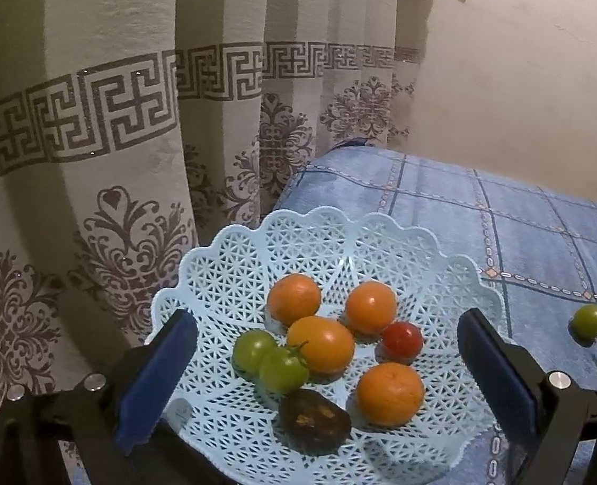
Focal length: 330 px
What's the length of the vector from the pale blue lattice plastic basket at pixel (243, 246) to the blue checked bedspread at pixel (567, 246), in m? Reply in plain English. Straight line: 0.386 meters.
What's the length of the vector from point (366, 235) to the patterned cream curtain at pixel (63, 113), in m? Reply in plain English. Straight line: 0.235 meters.
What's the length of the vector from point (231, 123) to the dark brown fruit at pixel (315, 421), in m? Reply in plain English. Straight line: 0.231 meters.
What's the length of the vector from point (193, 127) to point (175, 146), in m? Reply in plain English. Straight line: 0.103 meters.
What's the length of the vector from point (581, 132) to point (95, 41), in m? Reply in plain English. Straight line: 1.307 meters.
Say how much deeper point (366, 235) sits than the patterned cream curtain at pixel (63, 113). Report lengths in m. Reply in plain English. 0.130 meters behind.
